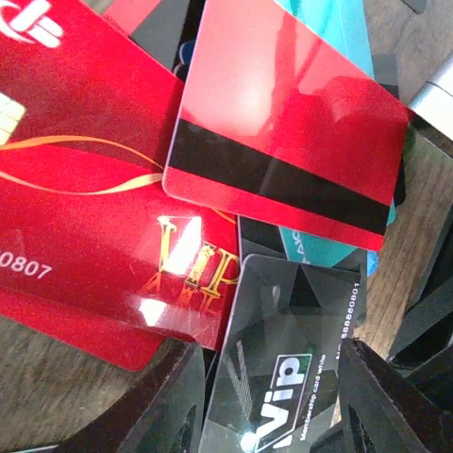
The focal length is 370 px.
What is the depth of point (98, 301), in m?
0.078
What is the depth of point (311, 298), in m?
0.115
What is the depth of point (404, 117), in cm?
13.1
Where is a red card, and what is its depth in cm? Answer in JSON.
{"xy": [289, 139], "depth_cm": 10.1}
